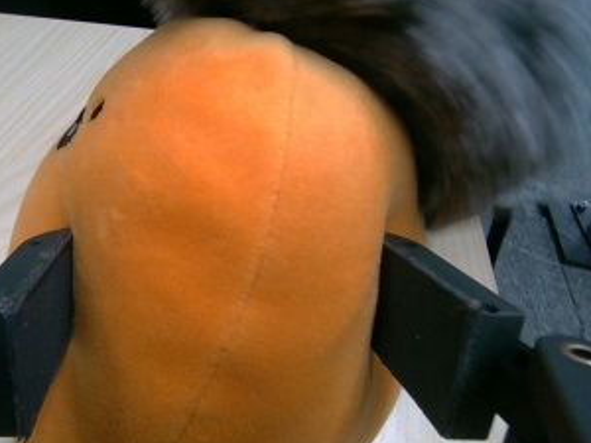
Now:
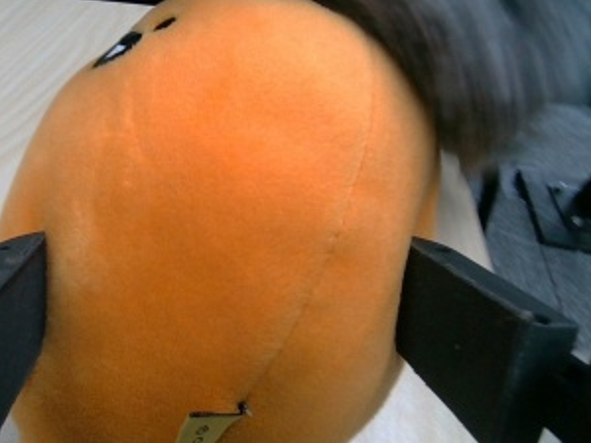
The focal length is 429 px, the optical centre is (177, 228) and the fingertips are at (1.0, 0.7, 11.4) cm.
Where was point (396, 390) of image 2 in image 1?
[399, 411]
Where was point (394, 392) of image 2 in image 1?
[396, 412]
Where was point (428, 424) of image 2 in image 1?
out of view
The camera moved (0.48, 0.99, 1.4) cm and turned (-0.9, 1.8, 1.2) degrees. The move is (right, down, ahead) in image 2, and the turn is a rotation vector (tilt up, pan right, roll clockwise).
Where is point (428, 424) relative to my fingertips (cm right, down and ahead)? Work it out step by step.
Match in image 1: out of view, so can't triangulate
Depth by eye ≈ 13.9 cm
Right of the camera = (x − centre x) × depth / focal length = (428 − 177) × 13.9 / 429 = 8.1 cm
Down from the camera = (y − centre y) × depth / focal length = (424 − 228) × 13.9 / 429 = 6.4 cm
Offset = (right, down, depth) − fingertips = (8.1, 6.4, 13.9) − (1.0, 0.7, 11.4) = (7.1, 5.7, 2.5) cm
Is that point where the fingertips would close? no
